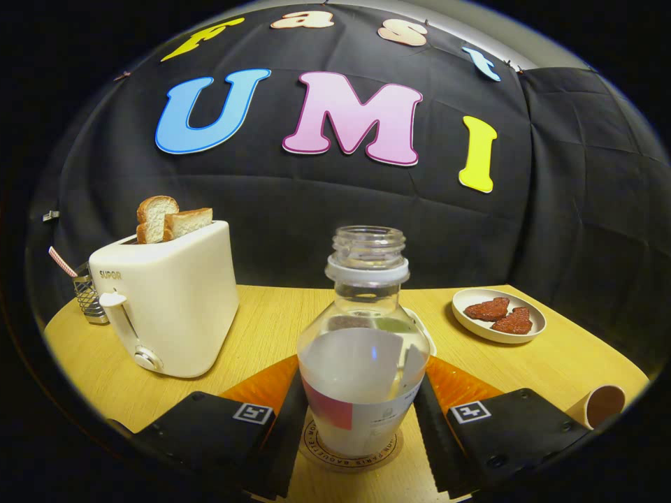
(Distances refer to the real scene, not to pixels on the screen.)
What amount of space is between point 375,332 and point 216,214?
1.643 ft

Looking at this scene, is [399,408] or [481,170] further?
[481,170]

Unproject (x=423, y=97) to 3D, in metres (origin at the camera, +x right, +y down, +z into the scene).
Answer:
(0.233, -0.523, 0.482)

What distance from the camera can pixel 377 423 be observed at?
0.259 ft

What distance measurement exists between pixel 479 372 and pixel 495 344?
8.7 centimetres

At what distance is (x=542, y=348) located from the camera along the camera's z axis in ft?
0.728

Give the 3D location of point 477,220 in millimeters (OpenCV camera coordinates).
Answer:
(444, -119, 617)

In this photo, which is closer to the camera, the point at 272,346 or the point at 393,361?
the point at 393,361

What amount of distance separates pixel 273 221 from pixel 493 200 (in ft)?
2.236

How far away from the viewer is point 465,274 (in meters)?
0.659

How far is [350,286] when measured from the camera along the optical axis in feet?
0.286

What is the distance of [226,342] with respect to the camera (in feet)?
0.850

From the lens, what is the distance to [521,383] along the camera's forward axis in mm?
166

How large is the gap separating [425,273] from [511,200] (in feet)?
1.570

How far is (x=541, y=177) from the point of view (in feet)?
1.937

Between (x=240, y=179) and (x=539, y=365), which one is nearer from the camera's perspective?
(x=539, y=365)

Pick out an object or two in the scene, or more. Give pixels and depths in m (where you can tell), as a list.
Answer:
- bottle [362,349]: 0.081 m
- coaster [350,464]

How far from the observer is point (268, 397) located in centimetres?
8.1
